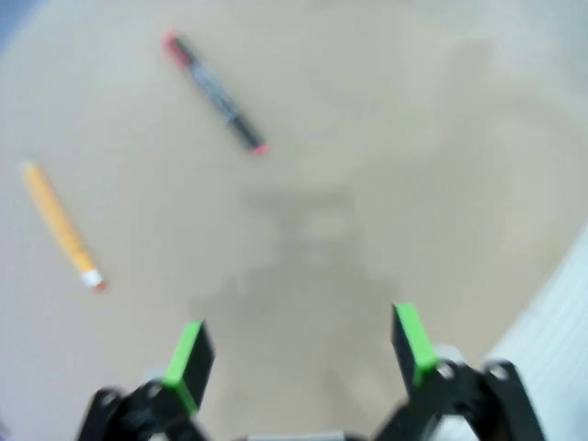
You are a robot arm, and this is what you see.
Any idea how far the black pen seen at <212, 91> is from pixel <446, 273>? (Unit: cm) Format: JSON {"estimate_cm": 23.3}
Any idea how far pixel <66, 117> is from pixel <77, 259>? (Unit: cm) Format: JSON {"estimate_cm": 13.3}
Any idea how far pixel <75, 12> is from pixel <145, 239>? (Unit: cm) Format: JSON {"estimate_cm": 26.8}
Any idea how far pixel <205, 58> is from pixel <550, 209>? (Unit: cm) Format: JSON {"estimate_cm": 33.6}
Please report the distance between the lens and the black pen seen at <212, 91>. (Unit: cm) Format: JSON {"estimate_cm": 23.7}
